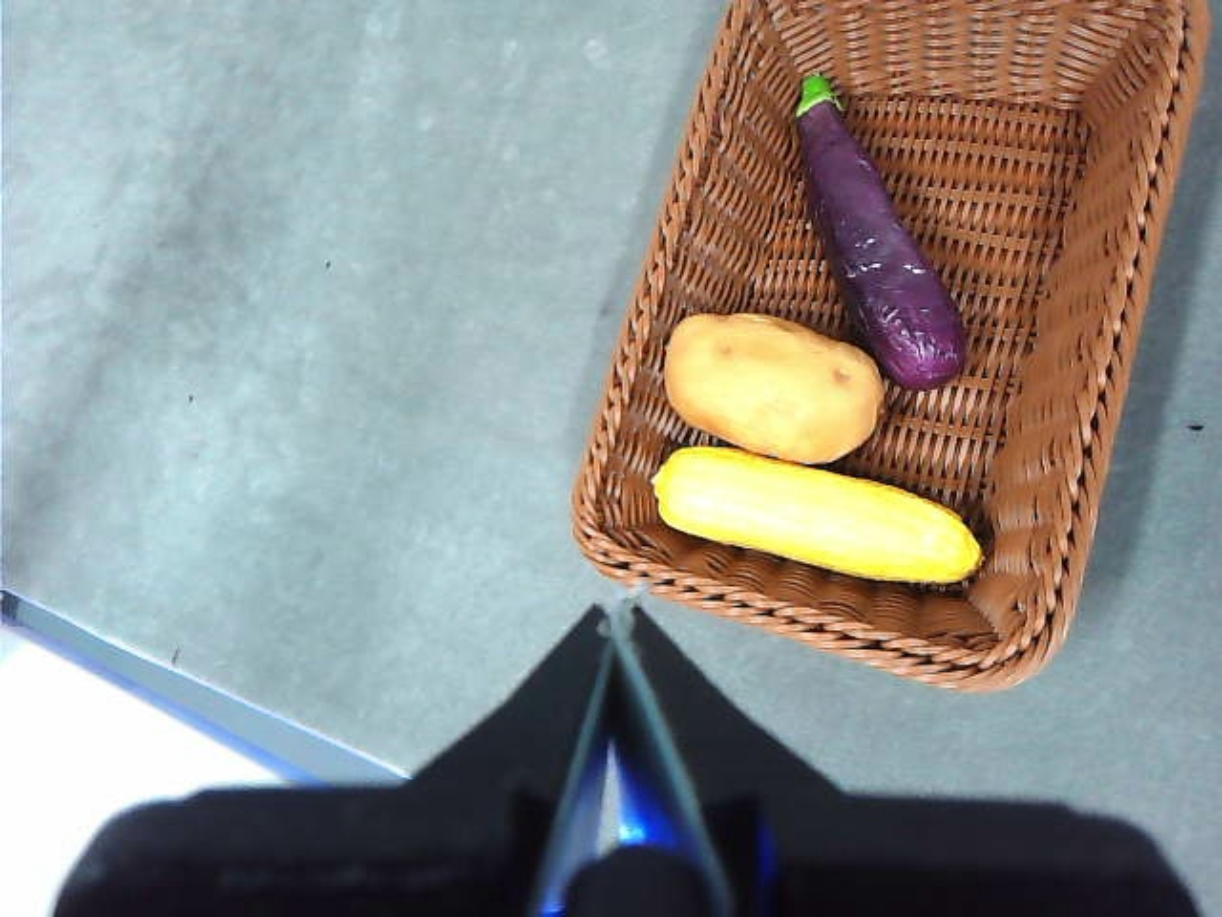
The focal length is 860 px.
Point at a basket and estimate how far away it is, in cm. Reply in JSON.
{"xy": [1072, 478], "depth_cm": 29.6}
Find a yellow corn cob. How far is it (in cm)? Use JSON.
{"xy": [820, 518], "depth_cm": 34.0}
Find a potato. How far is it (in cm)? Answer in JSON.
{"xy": [776, 386], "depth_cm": 34.0}
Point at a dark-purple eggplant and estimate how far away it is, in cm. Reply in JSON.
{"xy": [879, 237], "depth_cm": 35.7}
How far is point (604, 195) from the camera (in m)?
0.469
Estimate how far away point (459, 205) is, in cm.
50.0
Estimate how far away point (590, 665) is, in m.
0.106
